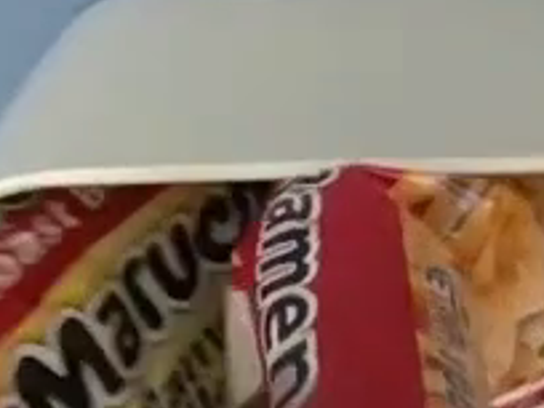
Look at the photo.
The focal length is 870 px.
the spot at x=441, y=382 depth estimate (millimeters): 77
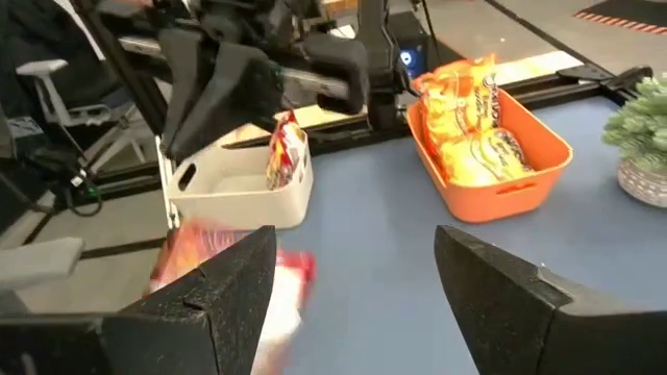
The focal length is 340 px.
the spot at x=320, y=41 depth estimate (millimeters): 204
